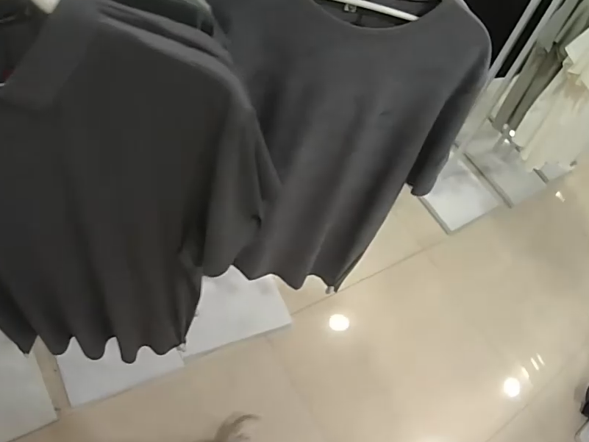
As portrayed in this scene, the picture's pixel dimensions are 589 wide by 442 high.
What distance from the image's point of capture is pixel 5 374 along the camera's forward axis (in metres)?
1.025

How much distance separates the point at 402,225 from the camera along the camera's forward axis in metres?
1.918

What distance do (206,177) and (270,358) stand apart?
1127mm

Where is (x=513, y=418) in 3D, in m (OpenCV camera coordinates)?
(0.875, 0.751, 1.505)

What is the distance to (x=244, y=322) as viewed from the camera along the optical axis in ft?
4.843

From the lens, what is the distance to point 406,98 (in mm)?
662

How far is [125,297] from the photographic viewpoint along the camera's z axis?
2.129ft

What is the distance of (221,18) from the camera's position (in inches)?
20.68

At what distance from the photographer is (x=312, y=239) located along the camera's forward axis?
927 mm

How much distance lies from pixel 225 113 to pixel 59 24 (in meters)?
0.159

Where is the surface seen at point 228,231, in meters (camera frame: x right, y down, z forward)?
(-0.076, 0.012, 0.517)

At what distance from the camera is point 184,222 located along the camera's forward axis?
0.511 m

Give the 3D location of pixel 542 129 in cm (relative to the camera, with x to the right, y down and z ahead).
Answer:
(84.7, -33.8, 137.2)

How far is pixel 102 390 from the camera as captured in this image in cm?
126.5

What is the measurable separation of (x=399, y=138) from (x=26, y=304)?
671 mm
